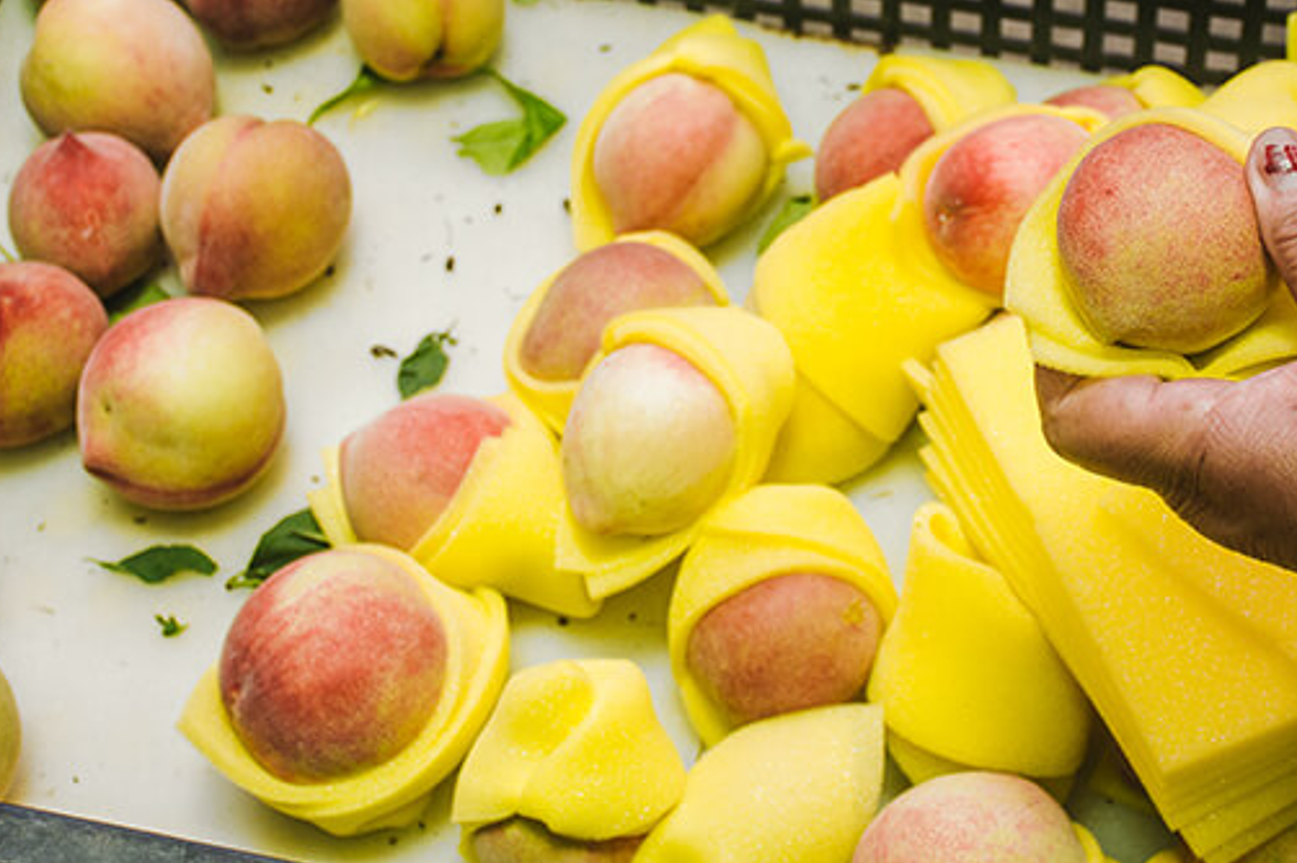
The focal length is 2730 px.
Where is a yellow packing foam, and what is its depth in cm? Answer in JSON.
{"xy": [404, 768], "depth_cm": 80.2}
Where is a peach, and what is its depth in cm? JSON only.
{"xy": [334, 665], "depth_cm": 79.3}
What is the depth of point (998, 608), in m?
0.797
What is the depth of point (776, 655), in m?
0.806
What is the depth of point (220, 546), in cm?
88.5
